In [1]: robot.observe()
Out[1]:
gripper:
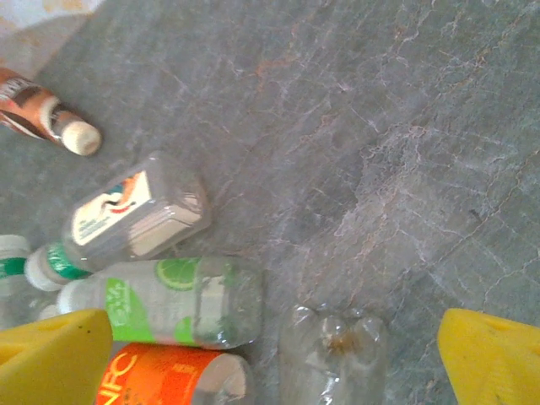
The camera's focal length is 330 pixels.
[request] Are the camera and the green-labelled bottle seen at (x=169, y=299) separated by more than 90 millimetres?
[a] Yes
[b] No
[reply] [a]
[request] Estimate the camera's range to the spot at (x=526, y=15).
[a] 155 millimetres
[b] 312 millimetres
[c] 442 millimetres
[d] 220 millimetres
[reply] [d]
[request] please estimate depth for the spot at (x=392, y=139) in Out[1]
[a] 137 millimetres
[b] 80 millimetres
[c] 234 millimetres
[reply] [c]
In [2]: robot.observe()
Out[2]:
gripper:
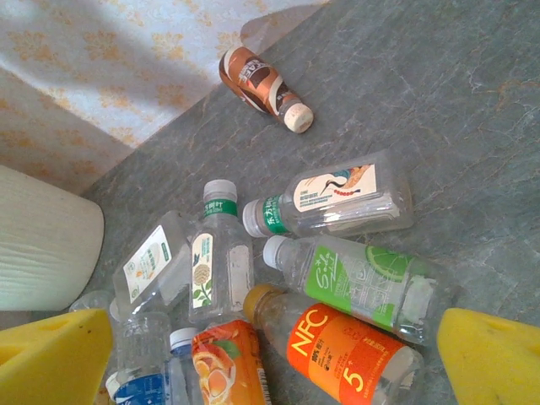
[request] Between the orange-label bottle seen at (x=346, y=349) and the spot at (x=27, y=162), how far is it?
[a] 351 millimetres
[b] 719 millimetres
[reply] [b]
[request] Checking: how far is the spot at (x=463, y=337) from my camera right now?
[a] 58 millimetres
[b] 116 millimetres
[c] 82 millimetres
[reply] [c]
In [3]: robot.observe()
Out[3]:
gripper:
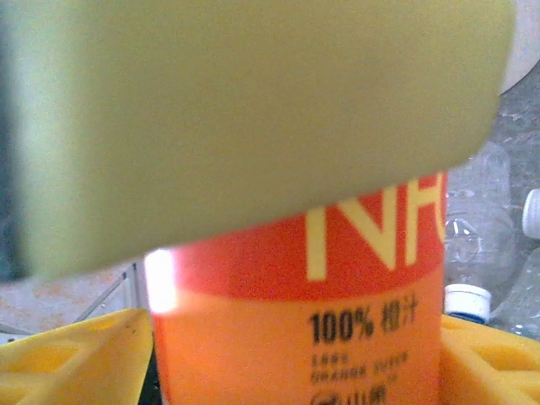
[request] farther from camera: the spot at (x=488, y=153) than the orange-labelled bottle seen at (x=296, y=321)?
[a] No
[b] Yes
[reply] [b]
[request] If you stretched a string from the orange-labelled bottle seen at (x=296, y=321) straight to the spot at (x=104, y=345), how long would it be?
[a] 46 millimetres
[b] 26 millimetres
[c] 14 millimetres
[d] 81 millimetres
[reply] [a]
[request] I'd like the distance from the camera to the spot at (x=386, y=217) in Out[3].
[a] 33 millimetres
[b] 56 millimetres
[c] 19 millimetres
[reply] [b]
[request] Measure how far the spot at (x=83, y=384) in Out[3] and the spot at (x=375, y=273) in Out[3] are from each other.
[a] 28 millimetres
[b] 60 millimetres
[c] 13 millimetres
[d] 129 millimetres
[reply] [b]
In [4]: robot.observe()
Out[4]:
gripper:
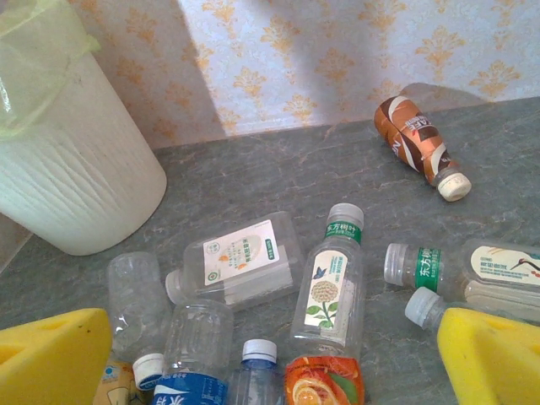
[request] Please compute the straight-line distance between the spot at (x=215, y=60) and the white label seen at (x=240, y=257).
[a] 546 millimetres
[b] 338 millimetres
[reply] [b]
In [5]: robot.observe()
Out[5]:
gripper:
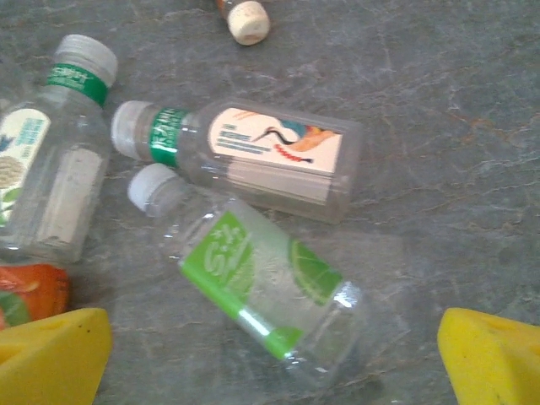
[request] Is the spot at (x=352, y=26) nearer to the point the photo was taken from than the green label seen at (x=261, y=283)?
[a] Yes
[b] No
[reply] [b]
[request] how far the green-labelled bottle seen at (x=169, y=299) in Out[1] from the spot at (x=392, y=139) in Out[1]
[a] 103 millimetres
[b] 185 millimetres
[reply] [b]
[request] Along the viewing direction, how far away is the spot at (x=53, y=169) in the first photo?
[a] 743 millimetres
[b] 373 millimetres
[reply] [b]
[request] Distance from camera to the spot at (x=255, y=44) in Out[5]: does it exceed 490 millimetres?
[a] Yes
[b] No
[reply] [b]
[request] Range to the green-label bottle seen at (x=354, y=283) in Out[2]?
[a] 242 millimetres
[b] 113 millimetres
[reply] [a]
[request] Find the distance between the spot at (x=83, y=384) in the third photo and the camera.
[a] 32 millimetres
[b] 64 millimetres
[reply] [b]
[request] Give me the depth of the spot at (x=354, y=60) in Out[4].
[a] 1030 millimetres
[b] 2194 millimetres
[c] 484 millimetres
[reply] [c]
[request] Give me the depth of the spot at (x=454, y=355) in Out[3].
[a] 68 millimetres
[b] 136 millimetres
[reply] [a]
